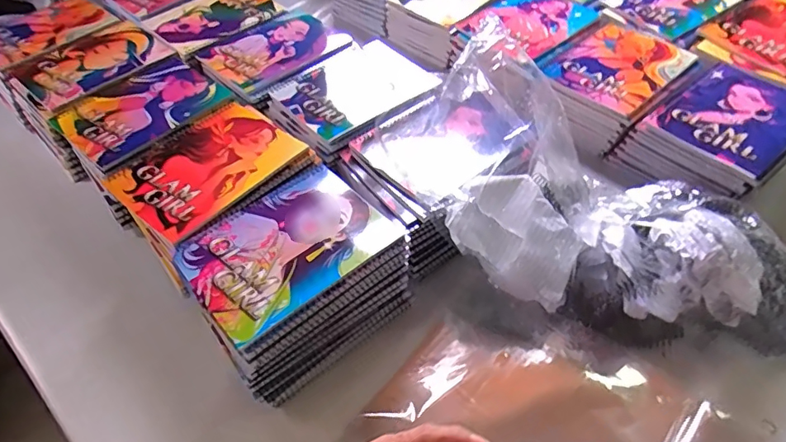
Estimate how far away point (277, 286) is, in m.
0.503
